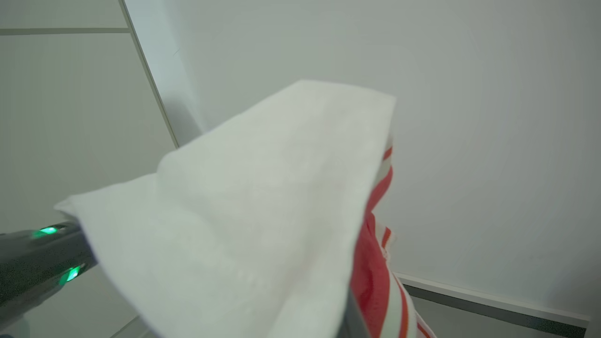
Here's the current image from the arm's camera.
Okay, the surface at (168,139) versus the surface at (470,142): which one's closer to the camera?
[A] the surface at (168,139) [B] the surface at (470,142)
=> [B]
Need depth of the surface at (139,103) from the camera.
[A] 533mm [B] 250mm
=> [A]
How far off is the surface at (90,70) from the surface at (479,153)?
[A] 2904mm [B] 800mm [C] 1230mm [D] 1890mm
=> [B]
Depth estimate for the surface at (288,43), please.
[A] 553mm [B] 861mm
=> [A]
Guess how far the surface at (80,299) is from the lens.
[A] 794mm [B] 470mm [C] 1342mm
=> [B]
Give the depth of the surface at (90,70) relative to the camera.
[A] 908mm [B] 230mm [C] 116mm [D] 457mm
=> [D]
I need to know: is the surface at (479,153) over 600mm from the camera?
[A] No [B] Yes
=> [A]
